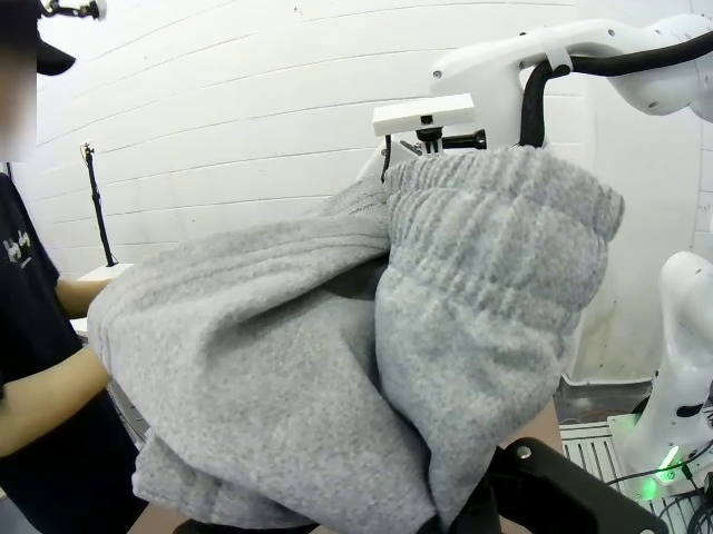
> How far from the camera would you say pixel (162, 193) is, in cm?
191.2
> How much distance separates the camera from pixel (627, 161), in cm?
133.4
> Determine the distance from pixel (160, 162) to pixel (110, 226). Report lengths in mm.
582
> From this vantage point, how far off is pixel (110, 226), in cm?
207.7
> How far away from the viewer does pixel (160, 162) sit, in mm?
1853
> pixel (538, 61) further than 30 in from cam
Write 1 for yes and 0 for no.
0
